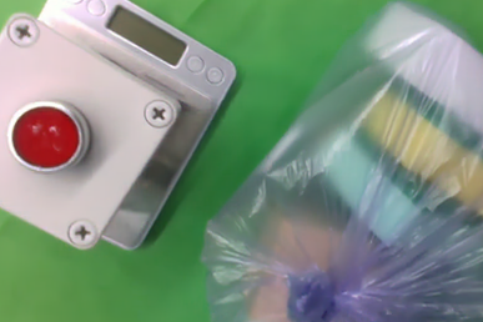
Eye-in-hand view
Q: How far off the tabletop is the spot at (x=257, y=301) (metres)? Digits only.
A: 0.072
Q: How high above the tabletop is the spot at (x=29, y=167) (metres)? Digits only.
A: 0.113
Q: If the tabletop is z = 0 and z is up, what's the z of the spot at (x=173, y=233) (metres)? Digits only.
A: 0.000
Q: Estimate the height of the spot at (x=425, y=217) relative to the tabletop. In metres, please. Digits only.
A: 0.107
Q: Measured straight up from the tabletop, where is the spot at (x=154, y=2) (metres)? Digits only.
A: 0.000
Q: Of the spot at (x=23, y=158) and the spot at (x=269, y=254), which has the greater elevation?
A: spot at (x=23, y=158)
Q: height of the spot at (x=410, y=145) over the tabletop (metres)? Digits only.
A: 0.107
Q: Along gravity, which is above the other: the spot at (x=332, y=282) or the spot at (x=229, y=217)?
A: spot at (x=332, y=282)
